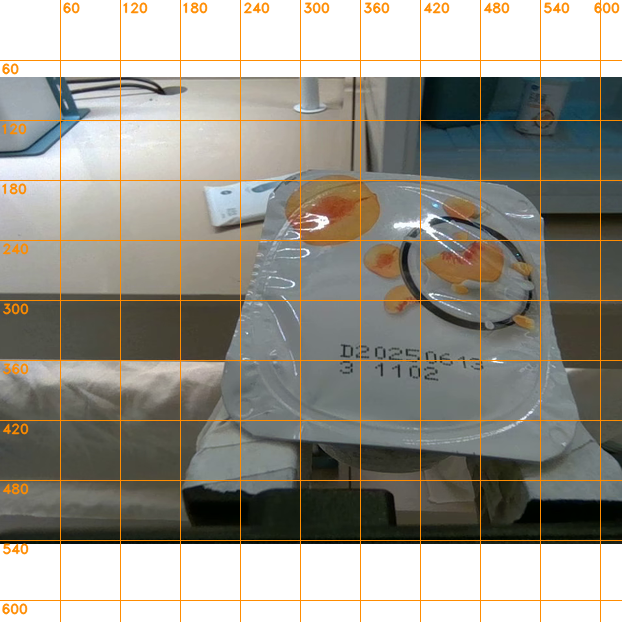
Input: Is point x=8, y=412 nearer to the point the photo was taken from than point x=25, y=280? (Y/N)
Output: N
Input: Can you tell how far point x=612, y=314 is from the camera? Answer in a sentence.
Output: Point x=612, y=314 sits about 34.9 centimeters away.
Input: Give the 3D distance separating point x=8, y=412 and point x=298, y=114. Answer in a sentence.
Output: It comes to 69.7 centimeters.
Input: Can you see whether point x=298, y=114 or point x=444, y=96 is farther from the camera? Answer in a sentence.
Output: Point x=298, y=114 is the farther one.
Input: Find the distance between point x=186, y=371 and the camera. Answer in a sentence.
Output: The camera is 69.9 centimeters from point x=186, y=371.
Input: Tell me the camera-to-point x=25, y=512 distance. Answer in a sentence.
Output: The camera is 75.9 centimeters from point x=25, y=512.
